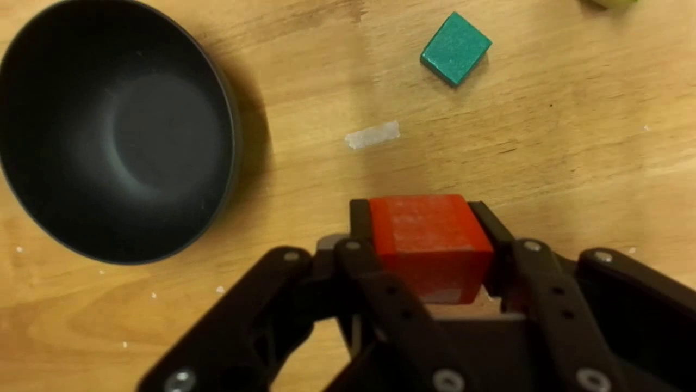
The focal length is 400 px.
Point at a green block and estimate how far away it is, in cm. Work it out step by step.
Position in the image: (456, 49)
Opposite edges: (434, 34), (475, 66)
Size in the image = √((475 − 434)² + (66 − 34)²) = 52 px
Physical size ≈ 3.4 cm
Depth = focal length × physical size / size in the image = 400 × 3.4 / 52 = 26.2 cm
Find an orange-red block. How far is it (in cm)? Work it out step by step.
Position in the image: (427, 226)
Opposite edges: (430, 195), (434, 304)
Size in the image = √((434 − 430)² + (304 − 195)²) = 109 px
Physical size ≈ 4.1 cm
Depth = focal length × physical size / size in the image = 400 × 4.1 / 109 = 15.0 cm
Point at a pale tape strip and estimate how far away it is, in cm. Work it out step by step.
Position in the image: (373, 134)
Opposite edges: (346, 143), (399, 128)
Size in the image = √((399 − 346)² + (143 − 128)²) = 55 px
Physical size ≈ 4.0 cm
Depth = focal length × physical size / size in the image = 400 × 4.0 / 55 = 29.1 cm
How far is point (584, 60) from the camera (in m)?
0.270
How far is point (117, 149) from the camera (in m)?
0.321
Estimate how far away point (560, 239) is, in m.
0.289
